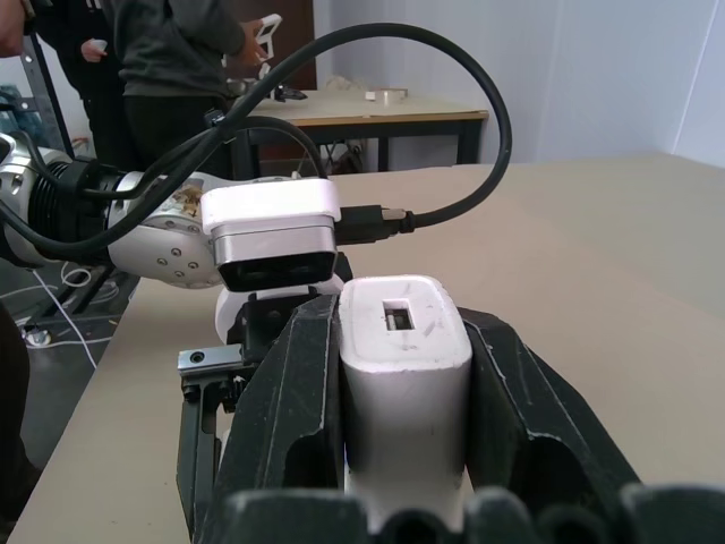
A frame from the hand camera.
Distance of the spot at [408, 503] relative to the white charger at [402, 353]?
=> Best guess: 3.0 cm.
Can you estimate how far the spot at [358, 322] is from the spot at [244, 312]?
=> That's roughly 12.4 cm.
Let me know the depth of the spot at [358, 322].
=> Estimated at 8.0 cm.
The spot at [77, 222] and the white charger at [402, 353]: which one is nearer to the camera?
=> The white charger at [402, 353] is the nearer one.
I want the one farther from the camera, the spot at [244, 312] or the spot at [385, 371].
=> The farther one is the spot at [244, 312].
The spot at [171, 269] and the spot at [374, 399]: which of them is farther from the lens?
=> The spot at [171, 269], it's more distant.
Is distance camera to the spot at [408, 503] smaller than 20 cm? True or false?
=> true
